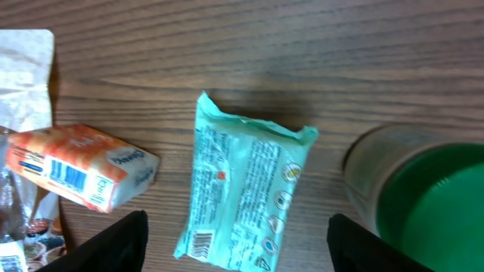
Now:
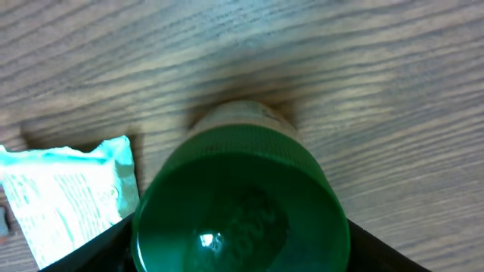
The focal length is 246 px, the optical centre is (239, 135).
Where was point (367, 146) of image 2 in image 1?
out of view
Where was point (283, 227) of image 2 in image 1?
moved
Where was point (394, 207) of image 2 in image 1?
out of view
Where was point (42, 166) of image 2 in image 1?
[246, 131]
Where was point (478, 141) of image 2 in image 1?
out of view
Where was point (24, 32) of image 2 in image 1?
[253, 19]
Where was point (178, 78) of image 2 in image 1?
[368, 91]
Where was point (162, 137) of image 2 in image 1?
[332, 137]
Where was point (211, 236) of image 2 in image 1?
out of view
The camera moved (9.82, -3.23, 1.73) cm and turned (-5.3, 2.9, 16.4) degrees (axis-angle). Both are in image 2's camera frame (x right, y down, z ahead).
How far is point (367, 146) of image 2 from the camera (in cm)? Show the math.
Match in image 1: out of view, so can't triangulate
Estimated depth ≈ 15.0 cm
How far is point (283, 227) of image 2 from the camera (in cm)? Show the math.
Match in image 1: it moved, so can't triangulate
Estimated depth ≈ 7.1 cm
